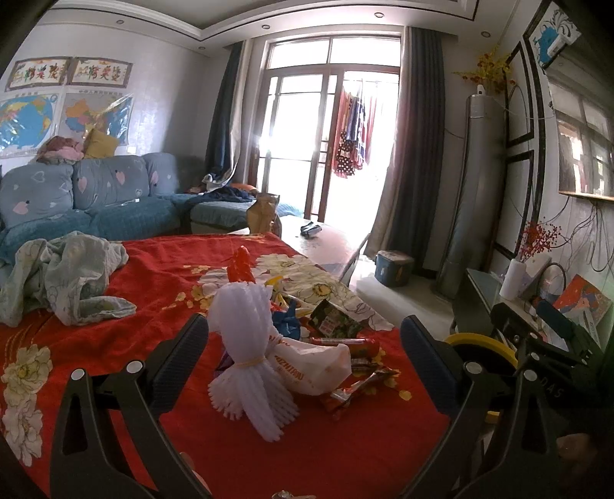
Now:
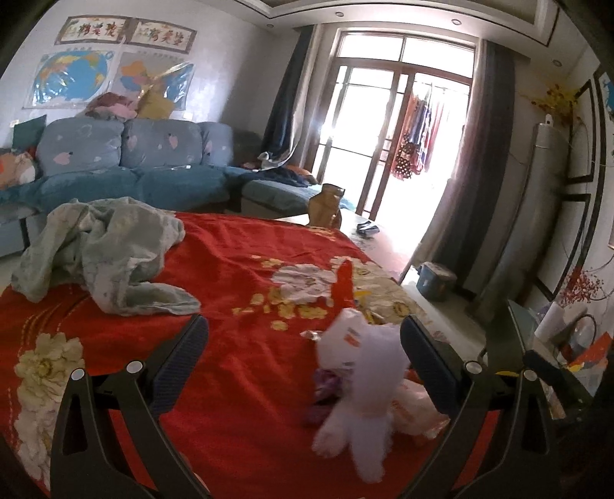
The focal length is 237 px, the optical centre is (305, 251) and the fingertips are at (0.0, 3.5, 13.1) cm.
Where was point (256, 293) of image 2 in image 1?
[180, 292]
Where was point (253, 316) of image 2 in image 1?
[177, 311]
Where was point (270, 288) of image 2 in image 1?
[193, 287]
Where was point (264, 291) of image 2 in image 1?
[186, 290]
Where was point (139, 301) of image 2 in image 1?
[90, 311]
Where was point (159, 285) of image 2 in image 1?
[105, 297]
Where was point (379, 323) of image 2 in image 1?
[294, 304]
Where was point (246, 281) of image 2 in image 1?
[174, 285]
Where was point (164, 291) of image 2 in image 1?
[108, 301]
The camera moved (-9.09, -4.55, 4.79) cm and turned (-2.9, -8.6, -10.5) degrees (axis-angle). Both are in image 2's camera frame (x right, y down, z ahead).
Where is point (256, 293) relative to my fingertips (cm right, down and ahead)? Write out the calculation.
Same point in image 1: (180, 292)
Lens distortion: too large to triangulate
Depth ≈ 34.3 cm
Right of the camera ≈ -7.3 cm
Down from the camera ≈ 6.1 cm
Offset = (right, down, depth) − fingertips = (-7.3, 6.1, 34.3) − (0.0, 3.5, 13.1) = (-7.3, 2.6, 21.2) cm
Between the fingers? no
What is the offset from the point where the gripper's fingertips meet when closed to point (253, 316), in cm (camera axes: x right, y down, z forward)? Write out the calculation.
Same point in image 1: (177, 311)
Lens distortion: large, but it mostly cancels out here
Corrected for the turn = (177, 311) rotated by (2.9, 8.6, 10.5) degrees = (214, 276)
Parallax in y = 276 − 316 = -40 px
Pixels from centre = 276 − 251 = 25 px
Depth = (focal length × move down − pixels from centre × move ahead) ÷ parallax = (237 × (-4.55) − 25 × 4.79) ÷ (-40) = (-1078.35 − 119.75) ÷ (-40) = -1198.1 ÷ (-40) = 30.0 cm
Right of the camera ≈ -7.0 cm
Down from the camera ≈ 8.6 cm
Offset = (right, down, depth) − fingertips = (-7.0, 8.6, 30.0) − (0.0, 3.5, 13.1) = (-7.0, 5.1, 16.9) cm
Between the fingers? no
